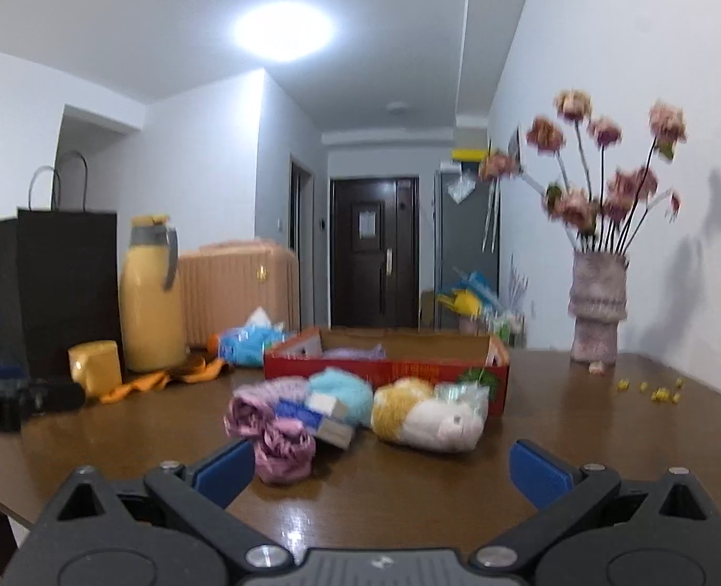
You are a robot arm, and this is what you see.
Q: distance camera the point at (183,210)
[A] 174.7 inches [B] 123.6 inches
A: B
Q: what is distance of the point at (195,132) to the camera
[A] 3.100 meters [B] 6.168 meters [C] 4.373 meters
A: A
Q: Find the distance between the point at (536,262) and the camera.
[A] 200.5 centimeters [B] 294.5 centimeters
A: A
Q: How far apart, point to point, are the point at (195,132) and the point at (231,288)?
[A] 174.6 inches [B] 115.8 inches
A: B
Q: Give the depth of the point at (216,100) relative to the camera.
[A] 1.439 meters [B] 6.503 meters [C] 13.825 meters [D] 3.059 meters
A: D
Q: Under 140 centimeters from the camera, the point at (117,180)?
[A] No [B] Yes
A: A
